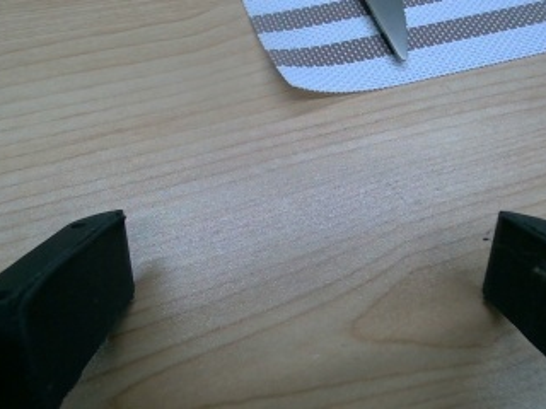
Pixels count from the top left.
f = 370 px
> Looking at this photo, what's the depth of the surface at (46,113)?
4.9 inches
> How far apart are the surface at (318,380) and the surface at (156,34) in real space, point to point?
5.2 inches
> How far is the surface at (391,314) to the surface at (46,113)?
4.9 inches
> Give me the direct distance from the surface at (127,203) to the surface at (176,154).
0.8 inches
